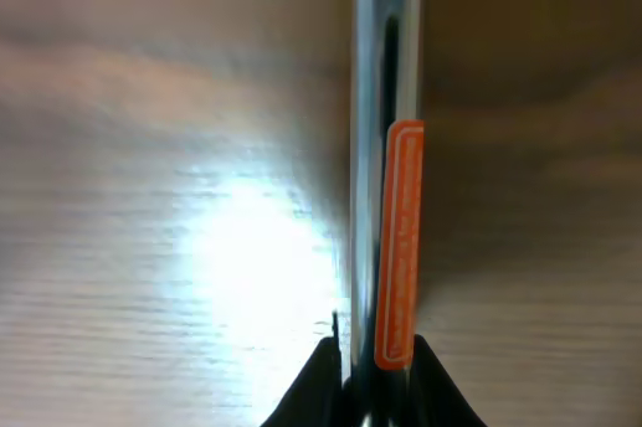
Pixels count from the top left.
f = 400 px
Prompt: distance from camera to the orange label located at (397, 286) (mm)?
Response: 63

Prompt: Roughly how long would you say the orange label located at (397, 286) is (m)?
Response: 0.04

